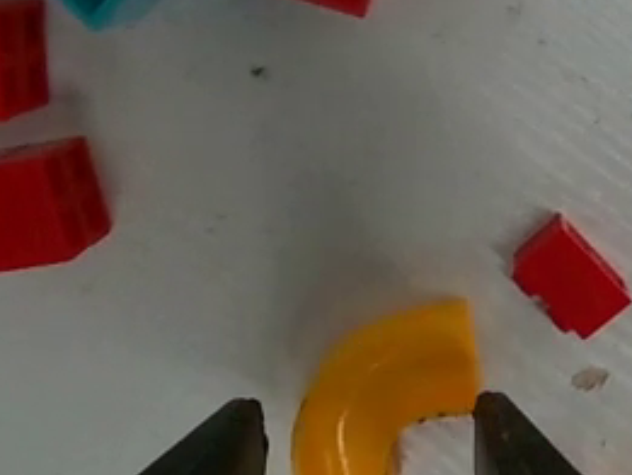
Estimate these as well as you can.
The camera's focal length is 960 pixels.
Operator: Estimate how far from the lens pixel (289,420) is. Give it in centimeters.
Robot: 16.2 cm
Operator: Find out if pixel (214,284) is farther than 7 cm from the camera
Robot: yep
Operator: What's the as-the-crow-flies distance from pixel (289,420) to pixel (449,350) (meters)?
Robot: 0.032 m
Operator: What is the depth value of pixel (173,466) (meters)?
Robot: 0.113 m
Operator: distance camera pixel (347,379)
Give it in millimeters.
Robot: 151 mm
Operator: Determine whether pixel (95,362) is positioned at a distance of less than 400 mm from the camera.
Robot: yep
